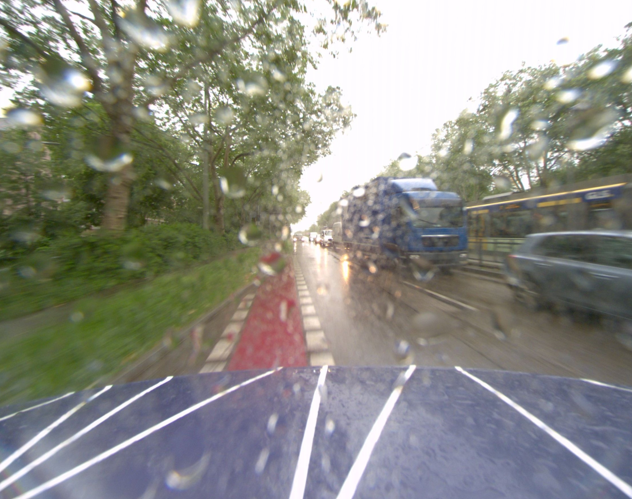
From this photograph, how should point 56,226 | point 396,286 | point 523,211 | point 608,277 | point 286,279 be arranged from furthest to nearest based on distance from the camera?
point 56,226 → point 523,211 → point 286,279 → point 396,286 → point 608,277

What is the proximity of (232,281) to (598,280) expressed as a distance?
791 centimetres

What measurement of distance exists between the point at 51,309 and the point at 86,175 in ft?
76.7

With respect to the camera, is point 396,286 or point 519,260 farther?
point 396,286

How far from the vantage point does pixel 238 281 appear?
830 cm

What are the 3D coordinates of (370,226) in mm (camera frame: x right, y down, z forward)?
(2542, -1084, 11815)

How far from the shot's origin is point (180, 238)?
12.3 m

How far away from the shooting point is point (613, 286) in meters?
3.43

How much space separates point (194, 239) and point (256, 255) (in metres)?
4.44

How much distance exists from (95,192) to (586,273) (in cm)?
3105

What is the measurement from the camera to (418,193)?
10639mm

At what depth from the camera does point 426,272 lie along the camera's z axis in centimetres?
854

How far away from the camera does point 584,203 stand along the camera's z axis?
8.53m

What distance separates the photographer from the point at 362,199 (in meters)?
12.9

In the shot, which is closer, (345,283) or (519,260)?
(519,260)

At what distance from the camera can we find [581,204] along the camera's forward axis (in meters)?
8.58

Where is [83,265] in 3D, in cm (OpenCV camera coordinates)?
(-623, 40, 726)

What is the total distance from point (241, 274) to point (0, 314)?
5.46m

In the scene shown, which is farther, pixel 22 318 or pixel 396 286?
pixel 396 286

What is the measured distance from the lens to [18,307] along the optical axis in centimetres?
530

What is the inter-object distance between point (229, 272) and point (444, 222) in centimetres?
825

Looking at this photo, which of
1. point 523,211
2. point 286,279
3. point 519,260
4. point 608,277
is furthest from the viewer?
point 523,211

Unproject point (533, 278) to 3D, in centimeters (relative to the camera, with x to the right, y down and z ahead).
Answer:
(402, 52, 464)
